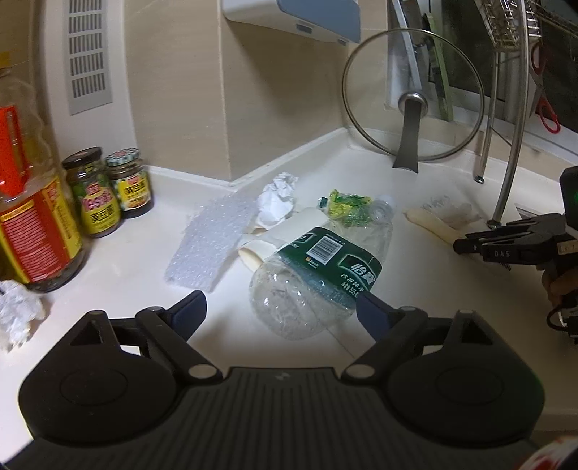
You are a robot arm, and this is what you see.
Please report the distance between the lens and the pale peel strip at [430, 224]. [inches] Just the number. 13.8
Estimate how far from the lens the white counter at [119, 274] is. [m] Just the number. 0.278
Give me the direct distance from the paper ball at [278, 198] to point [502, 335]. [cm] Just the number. 30.8
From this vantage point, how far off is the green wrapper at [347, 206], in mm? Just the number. 339
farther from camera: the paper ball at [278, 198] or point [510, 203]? point [510, 203]
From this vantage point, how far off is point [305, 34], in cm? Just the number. 35.7
